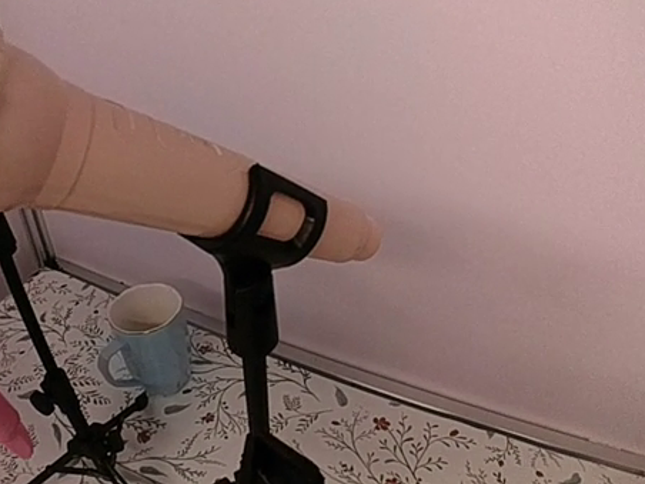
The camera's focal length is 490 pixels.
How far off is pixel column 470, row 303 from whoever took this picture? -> About 47.0 cm
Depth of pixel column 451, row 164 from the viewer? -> About 41.4 cm
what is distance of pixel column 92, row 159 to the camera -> About 11.2 cm
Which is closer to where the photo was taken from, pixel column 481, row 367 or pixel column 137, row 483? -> Pixel column 137, row 483
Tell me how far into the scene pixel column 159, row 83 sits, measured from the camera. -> About 50.8 cm
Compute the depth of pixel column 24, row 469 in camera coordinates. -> About 41.0 cm
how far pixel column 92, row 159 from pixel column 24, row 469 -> About 47.2 cm
